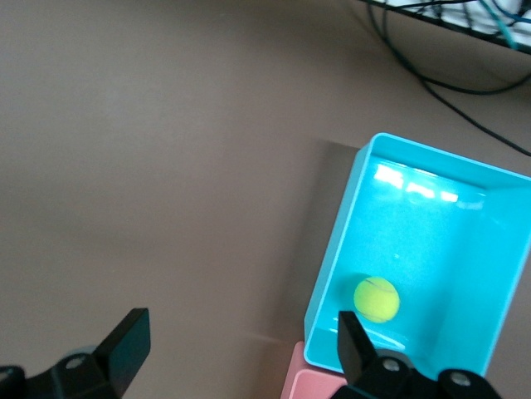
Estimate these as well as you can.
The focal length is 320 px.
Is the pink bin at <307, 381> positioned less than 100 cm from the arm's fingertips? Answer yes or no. yes
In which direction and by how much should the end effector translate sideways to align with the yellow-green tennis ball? 17.2 cm right
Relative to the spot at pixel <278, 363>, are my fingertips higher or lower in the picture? higher
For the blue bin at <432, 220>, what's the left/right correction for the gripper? 28.0 cm right
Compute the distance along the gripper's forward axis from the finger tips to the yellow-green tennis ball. about 28.5 cm
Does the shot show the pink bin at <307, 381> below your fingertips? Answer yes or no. yes
